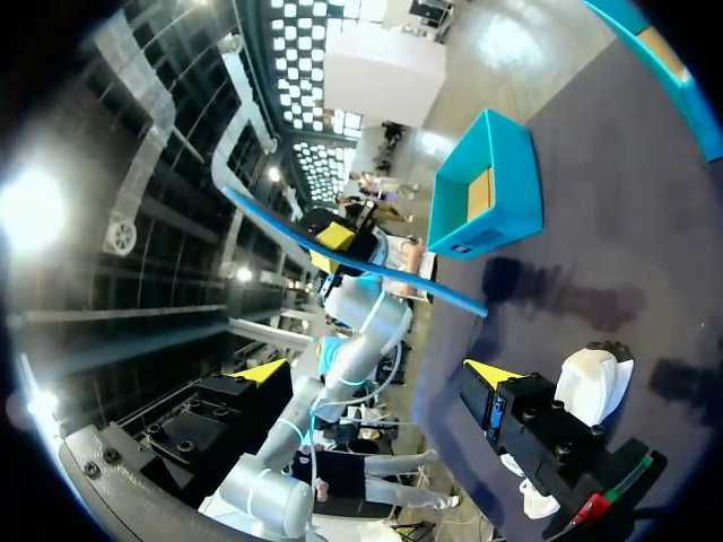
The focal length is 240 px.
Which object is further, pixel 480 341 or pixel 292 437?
pixel 480 341

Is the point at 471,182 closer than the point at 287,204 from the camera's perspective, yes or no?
Yes

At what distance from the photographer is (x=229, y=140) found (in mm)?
4135

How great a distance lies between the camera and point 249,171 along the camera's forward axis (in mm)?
5310

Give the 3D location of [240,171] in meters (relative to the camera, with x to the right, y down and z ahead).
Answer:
(-3.548, -2.757, 4.964)

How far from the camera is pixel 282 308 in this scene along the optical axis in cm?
702.9

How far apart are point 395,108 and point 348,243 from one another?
20.557 feet

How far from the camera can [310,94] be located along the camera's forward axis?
4.740 metres

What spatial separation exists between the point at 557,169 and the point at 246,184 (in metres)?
6.783

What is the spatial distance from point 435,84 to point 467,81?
1.727 metres

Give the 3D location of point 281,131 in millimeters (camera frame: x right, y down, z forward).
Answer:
(-3049, -4669, 6118)

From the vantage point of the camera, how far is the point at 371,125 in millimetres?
5875

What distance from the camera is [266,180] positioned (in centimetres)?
605.5

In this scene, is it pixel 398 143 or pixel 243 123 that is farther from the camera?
pixel 398 143

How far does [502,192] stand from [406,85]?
18.471 feet

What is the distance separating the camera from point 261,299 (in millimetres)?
6836

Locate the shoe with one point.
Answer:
(593, 384)

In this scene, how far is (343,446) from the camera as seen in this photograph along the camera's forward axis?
2.934m

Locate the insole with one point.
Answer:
[384,269]
